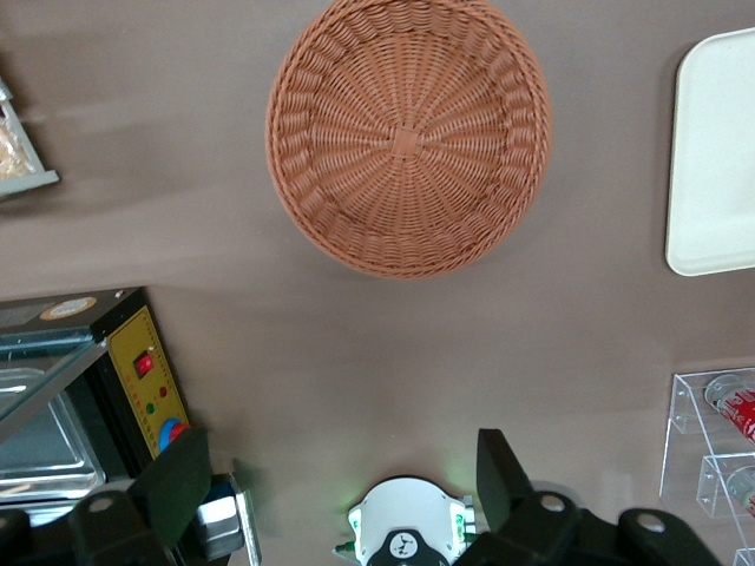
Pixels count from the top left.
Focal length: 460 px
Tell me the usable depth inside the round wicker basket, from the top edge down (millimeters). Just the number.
45

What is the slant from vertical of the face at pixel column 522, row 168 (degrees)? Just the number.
29

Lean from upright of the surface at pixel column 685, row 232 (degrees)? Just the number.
90

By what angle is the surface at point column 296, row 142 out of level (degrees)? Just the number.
58

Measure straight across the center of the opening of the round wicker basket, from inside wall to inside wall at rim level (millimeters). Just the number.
275

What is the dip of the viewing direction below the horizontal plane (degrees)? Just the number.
68

